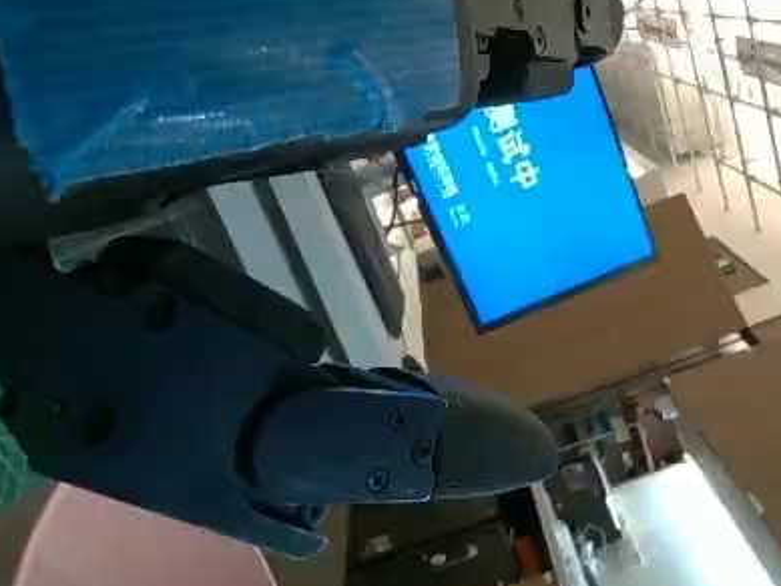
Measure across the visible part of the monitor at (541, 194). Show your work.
Real size ~ 33.7 cm
Opposite edges: (437, 238), (626, 159)
Size in the image = sqrt((626 - 437)**2 + (238 - 159)**2) = 205 px
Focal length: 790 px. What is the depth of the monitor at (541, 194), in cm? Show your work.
Distance = focal length * real size / size in the image = 790 * 33.7 / 205 = 129.9 cm
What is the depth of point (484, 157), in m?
1.24
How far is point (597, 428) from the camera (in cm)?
343.7
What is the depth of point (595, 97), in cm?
124.5
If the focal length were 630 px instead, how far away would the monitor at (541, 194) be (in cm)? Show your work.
Distance = focal length * real size / size in the image = 630 * 33.7 / 205 = 103.6 cm
